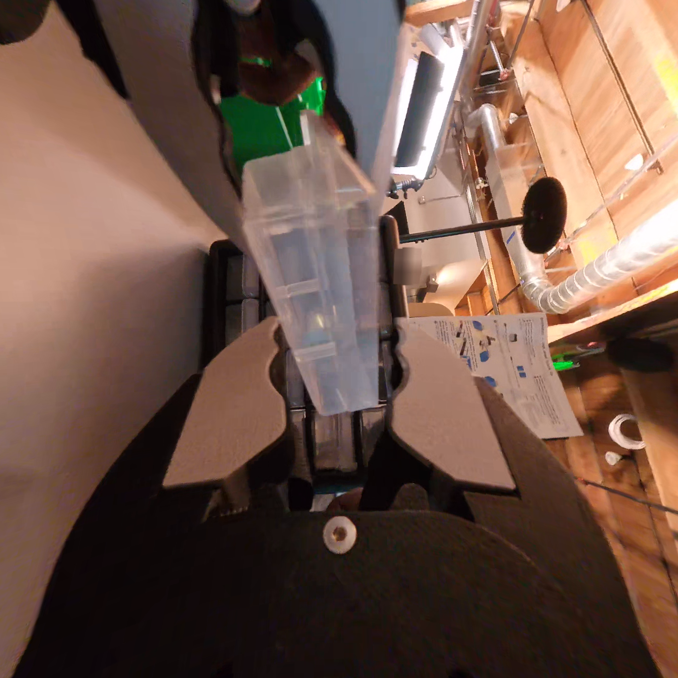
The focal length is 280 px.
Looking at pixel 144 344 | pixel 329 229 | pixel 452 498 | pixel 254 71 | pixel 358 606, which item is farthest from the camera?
pixel 144 344

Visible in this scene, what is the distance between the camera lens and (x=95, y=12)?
75 millimetres

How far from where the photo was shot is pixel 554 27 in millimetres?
3448

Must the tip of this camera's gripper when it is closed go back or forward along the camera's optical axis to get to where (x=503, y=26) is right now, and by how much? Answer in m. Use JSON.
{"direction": "forward", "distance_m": 3.673}

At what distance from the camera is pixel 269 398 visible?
0.08 meters

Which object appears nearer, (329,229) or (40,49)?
(329,229)

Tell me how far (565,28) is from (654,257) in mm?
3444

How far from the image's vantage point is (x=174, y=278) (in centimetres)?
26.9

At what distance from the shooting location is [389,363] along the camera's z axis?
265mm

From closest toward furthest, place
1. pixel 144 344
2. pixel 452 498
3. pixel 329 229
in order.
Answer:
pixel 452 498
pixel 329 229
pixel 144 344

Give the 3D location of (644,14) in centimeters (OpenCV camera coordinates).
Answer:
(222.1, -235.9, 206.7)

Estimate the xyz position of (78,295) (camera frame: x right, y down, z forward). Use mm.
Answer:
(-163, -28, 179)

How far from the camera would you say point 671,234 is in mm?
1667

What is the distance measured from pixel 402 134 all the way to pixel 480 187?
4.23 m

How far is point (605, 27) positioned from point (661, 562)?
17.366 feet

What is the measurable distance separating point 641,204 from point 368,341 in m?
3.95

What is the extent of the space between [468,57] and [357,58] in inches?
236.24

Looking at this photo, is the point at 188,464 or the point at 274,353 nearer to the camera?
the point at 188,464

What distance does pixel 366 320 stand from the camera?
0.379 feet

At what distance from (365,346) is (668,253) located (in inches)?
104.93

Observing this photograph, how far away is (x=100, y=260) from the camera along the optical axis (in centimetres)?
19.6

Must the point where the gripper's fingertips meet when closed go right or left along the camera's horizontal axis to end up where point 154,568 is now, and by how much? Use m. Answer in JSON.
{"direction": "left", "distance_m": 0.029}

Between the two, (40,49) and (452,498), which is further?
(40,49)

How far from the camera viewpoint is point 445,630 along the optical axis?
4.0cm

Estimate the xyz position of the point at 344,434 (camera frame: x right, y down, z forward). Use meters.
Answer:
(0.005, 0.087, 0.259)

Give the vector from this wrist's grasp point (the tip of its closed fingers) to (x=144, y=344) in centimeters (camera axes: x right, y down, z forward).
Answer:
(-15.4, 1.3, 8.1)

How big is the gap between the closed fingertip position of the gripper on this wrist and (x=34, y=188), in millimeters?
188
